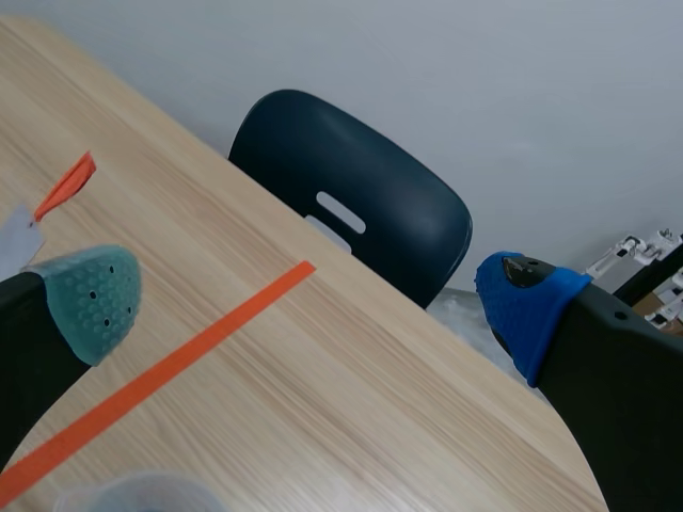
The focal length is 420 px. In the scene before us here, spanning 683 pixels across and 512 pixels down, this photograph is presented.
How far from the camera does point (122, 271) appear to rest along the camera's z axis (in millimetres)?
100

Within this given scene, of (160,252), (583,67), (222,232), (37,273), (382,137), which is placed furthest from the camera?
(583,67)

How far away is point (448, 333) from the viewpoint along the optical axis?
20.85 inches

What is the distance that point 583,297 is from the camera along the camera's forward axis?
8.3cm

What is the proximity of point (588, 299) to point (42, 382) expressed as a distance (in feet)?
0.360

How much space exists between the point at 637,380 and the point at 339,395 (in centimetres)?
36.5

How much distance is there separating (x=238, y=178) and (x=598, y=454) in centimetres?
57.0

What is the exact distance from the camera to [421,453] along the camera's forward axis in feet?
1.308

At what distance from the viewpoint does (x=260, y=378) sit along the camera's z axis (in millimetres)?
391

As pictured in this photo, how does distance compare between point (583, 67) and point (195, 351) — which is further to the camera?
point (583, 67)

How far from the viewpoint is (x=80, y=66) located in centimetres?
64.0

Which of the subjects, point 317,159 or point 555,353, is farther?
point 317,159

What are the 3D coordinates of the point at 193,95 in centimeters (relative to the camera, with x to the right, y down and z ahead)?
(-38.0, -39.0, 102.0)

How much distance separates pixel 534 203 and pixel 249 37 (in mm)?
1011

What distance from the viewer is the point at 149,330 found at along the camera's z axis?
38.3cm

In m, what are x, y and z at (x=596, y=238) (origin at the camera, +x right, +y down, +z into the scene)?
(0.919, -0.057, 1.535)

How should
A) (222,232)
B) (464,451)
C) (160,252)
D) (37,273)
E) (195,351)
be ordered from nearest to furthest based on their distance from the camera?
(37,273) → (195,351) → (464,451) → (160,252) → (222,232)

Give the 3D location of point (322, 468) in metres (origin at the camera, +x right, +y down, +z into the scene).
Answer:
(-0.022, 0.184, 0.354)

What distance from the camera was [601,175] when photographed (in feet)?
4.368

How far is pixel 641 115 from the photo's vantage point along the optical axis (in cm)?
118.7

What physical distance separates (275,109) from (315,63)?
0.382 m

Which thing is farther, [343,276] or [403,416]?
[343,276]

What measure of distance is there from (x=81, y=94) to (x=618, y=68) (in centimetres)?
122.9
